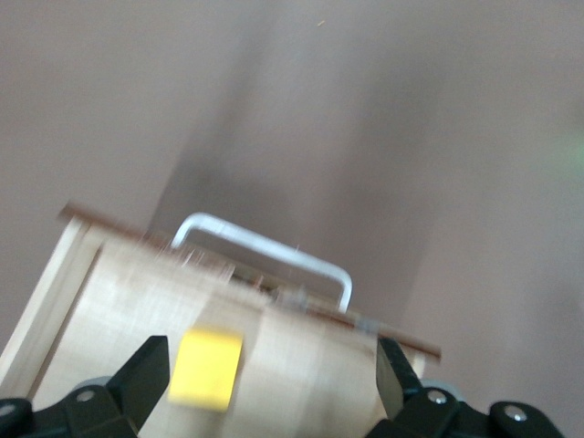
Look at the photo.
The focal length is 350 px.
Does the yellow block at (207, 369) measure less than 30 millimetres from side to side? Return a boolean.
False
